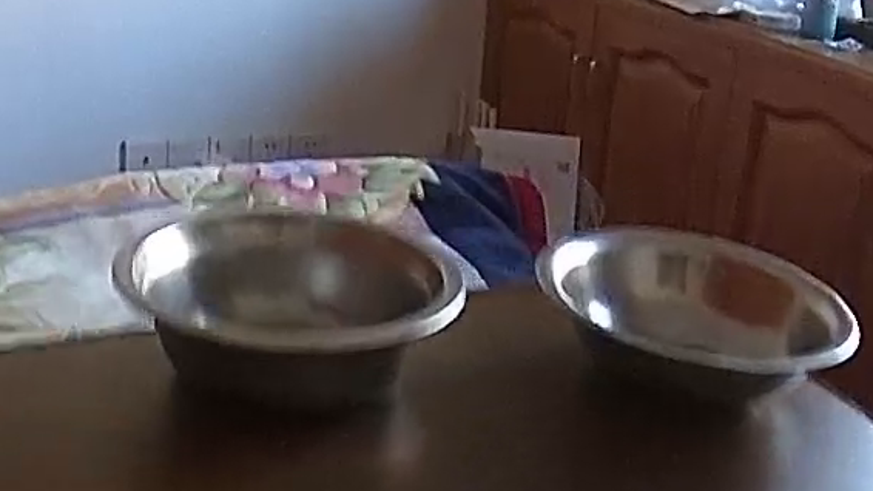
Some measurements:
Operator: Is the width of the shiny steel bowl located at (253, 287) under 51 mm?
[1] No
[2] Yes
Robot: [1]
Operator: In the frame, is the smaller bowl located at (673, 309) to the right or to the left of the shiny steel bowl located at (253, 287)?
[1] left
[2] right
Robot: [2]
